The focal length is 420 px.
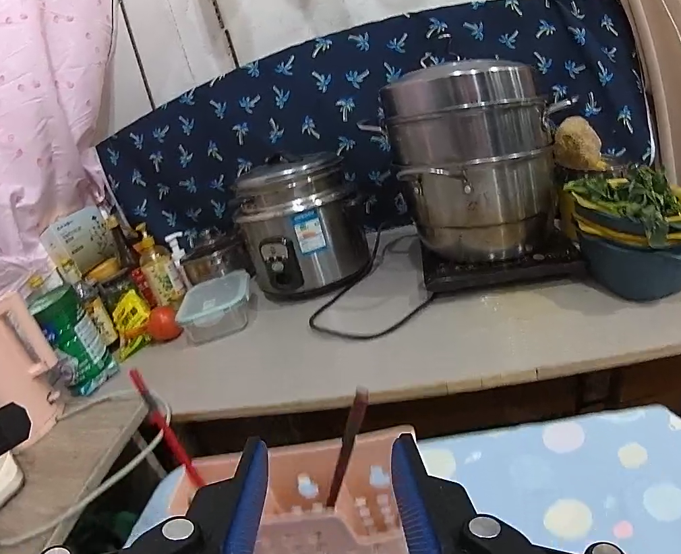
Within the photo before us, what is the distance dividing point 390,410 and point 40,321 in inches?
25.80

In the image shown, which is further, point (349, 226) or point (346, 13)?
point (346, 13)

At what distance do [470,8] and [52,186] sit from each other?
111.8 cm

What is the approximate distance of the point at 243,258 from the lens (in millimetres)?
1022

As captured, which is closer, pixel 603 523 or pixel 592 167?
pixel 603 523

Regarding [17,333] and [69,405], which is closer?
[17,333]

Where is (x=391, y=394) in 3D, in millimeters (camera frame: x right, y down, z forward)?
(65, 146, 506)

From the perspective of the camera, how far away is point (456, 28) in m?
0.822

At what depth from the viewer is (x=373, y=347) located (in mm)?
610

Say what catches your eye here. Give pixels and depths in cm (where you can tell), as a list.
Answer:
- brown chopstick (346, 446)
- holder (328, 540): 24.0 cm
- red chopstick (168, 429)

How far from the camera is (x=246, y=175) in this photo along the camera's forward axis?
0.814 meters

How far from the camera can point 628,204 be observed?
47.5 centimetres

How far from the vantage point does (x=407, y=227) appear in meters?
1.094

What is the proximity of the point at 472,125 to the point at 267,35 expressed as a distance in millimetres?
717

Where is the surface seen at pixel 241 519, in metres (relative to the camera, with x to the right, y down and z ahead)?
(-0.022, 0.053, 0.079)

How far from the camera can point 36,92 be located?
2.541 ft

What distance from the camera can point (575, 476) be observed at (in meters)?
0.334

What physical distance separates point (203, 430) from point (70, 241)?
0.691 m
